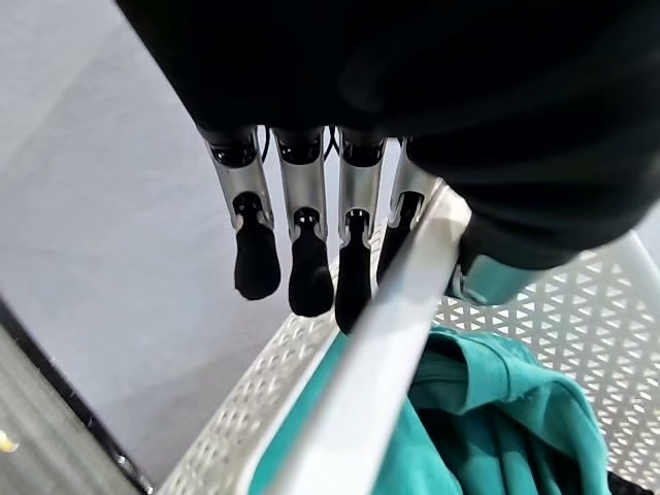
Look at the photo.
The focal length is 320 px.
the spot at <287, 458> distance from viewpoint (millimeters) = 81
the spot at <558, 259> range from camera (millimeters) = 76
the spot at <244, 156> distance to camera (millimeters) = 103
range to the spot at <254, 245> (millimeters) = 124
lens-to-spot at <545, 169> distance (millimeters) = 52
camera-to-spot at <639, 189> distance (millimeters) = 52
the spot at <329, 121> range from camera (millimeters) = 62
